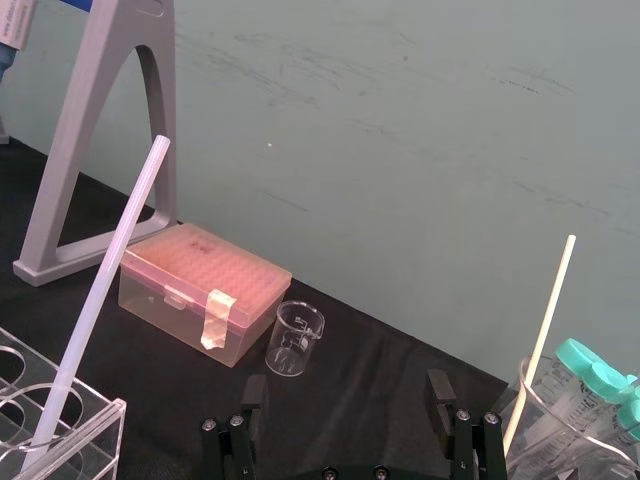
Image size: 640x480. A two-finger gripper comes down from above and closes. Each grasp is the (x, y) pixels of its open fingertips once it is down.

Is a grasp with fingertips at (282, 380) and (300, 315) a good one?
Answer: Yes

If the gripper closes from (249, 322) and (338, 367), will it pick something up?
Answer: No

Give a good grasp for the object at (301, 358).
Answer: [[263, 358], [322, 340]]

